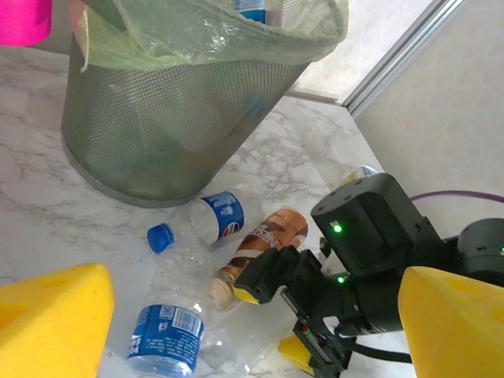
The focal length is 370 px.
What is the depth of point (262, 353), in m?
0.421
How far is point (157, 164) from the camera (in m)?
0.395
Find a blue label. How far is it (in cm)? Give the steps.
Pixel: (165, 333)
Edge pixels: (135, 328), (200, 342)
Size in the image = sqrt((200 - 135)^2 + (342 - 328)^2) = 66 px
Real size: about 5.9 cm
Distance from the camera = focal length * real size / size in the image = 370 * 5.9 / 66 = 33.1 cm
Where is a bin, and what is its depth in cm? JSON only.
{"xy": [170, 125], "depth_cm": 35.1}
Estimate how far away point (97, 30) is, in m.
0.291
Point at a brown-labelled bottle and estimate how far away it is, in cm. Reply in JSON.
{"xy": [268, 240], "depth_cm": 45.3}
